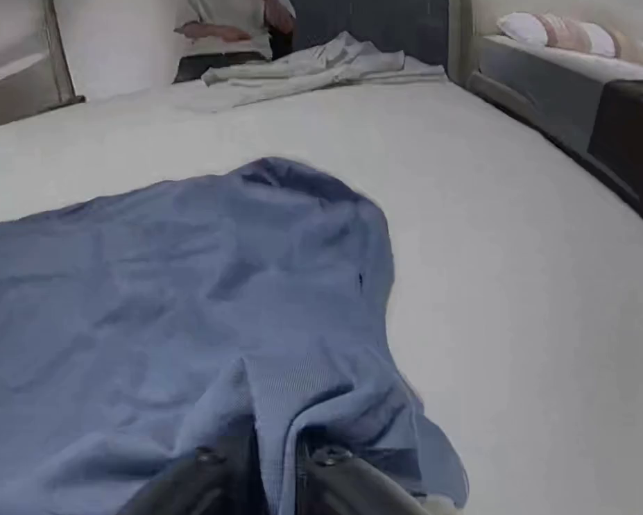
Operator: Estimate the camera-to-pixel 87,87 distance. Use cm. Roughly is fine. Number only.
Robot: 229
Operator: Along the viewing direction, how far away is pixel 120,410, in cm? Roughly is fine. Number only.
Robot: 22
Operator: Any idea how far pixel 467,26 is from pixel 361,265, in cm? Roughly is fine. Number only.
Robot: 279
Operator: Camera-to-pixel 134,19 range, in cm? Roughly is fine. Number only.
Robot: 211
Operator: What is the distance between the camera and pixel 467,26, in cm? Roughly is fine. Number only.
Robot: 236
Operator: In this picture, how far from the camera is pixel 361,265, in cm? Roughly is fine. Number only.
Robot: 32
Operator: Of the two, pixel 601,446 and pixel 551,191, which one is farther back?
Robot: pixel 551,191
